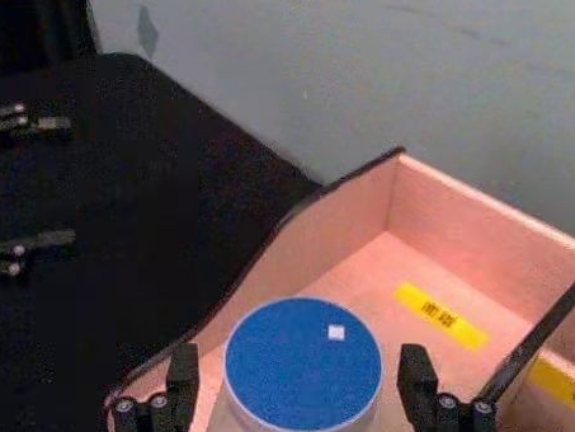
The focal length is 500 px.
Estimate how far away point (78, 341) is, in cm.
34.6
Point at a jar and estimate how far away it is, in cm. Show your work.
Position in the image: (302, 362)
Opposite edges: (221, 386), (380, 386)
Apparent size = 380 - 221 = 159 px
Physical size ≈ 4.4 cm
Depth = focal length * physical size / apparent size = 500 * 4.4 / 159 = 13.8 cm
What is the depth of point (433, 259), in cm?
28.2
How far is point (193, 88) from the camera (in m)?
0.655
